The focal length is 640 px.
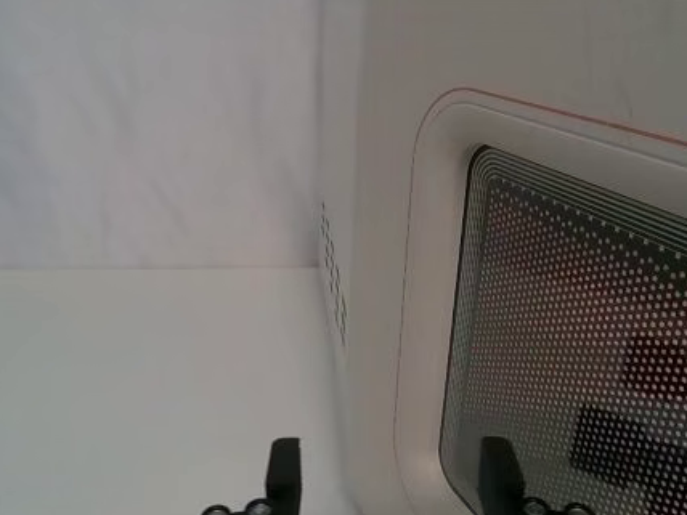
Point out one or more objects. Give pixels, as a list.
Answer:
- door (559,342)

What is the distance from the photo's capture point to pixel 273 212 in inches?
21.82

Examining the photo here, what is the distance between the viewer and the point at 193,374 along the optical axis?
42.1 cm

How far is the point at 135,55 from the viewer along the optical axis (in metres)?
0.49

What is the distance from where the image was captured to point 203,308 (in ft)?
1.64

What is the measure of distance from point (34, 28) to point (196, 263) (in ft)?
0.74

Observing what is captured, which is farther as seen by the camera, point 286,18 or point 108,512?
point 286,18

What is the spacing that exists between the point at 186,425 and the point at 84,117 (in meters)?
0.27

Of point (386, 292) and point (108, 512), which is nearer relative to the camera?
point (386, 292)

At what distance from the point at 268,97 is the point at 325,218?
0.11 meters

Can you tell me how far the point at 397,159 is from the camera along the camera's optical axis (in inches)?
8.67

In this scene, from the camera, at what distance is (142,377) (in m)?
0.41

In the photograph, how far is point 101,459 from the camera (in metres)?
0.35

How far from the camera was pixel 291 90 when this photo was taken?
510mm

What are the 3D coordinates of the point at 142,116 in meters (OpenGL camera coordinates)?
(-0.161, 0.114, -0.510)

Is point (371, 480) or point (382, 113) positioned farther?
point (371, 480)

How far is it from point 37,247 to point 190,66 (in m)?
0.21

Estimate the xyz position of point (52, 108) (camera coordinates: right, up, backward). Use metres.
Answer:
(-0.230, 0.118, -0.503)
